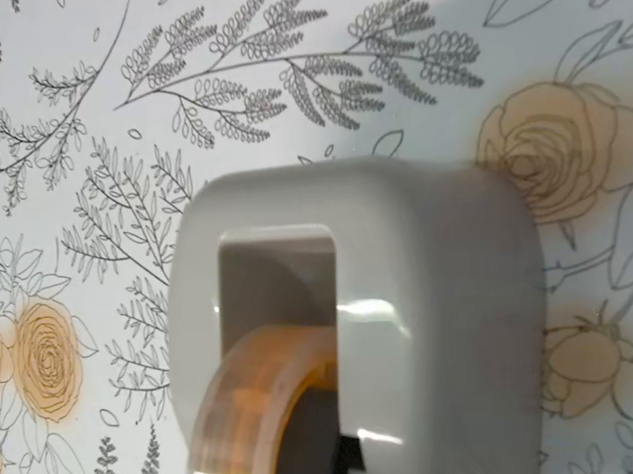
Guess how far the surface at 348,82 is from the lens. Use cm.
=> 14.2 cm.
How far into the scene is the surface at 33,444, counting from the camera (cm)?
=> 20.9 cm.
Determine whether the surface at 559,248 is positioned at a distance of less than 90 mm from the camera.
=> No.
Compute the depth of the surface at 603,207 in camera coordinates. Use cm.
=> 11.1 cm.
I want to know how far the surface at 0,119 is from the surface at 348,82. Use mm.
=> 144 mm.
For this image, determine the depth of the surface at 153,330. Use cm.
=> 17.6 cm.
